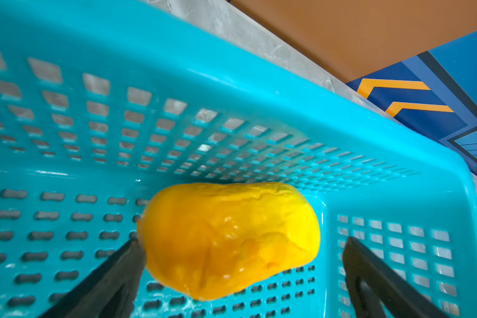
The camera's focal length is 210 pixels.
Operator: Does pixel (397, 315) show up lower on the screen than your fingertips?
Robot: Yes.
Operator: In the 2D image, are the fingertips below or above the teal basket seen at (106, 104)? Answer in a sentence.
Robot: The fingertips appear below the teal basket seen at (106, 104) in the 2D image.
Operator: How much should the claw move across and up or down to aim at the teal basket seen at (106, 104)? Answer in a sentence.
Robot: For a straight-on approach to the teal basket, shift the end effector 42 mm to the left and 66 mm up.
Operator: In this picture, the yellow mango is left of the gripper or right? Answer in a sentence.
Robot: From the hand's current position, the yellow mango is to the left.
